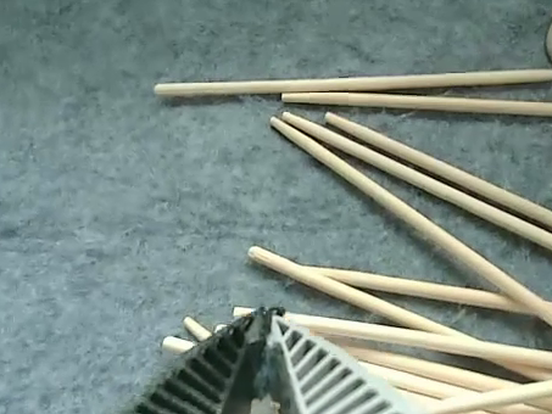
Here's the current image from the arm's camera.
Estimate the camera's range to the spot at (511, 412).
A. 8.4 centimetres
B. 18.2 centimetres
B.
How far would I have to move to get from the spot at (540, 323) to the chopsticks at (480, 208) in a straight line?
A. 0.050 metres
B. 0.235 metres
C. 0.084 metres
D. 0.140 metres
A.
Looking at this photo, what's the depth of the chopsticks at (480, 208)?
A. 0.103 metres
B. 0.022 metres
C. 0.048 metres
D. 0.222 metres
D.
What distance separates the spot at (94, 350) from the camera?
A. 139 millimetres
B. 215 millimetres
B.
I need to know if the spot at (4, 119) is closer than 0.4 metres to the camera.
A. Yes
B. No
A.
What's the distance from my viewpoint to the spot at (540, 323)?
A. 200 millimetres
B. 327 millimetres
A.
